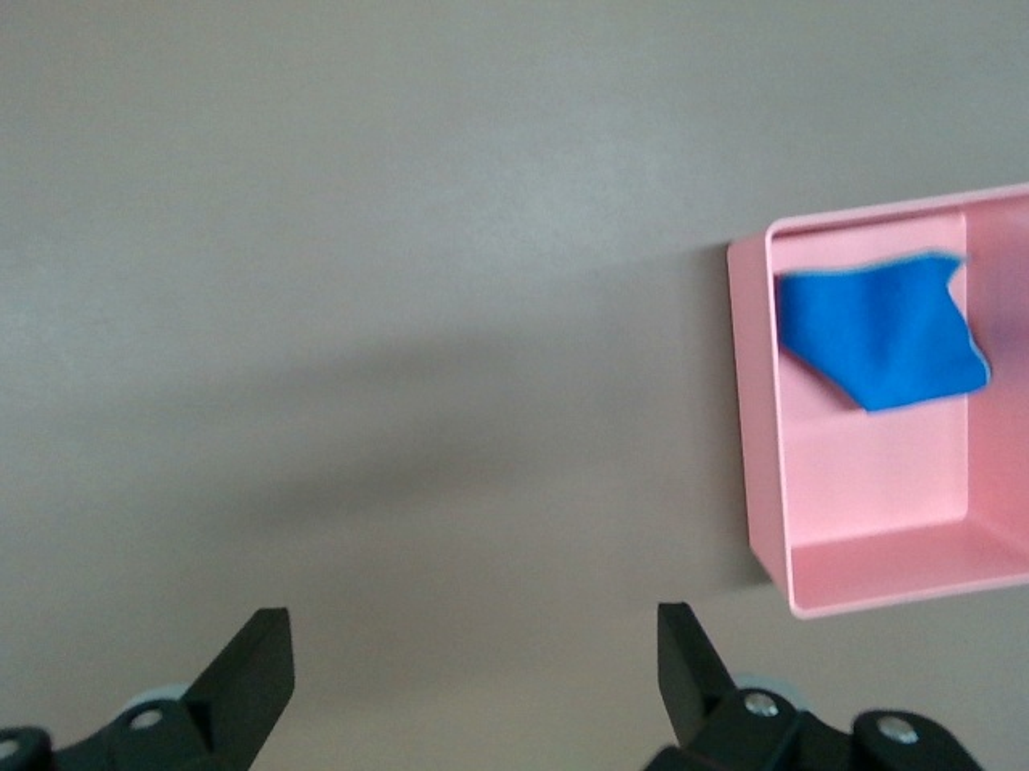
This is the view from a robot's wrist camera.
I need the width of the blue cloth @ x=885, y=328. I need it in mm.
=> 167 mm
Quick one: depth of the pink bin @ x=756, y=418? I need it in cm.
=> 53.9 cm
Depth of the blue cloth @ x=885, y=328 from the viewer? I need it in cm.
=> 55.3 cm
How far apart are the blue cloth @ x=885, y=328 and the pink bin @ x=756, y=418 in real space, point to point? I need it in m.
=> 0.146 m
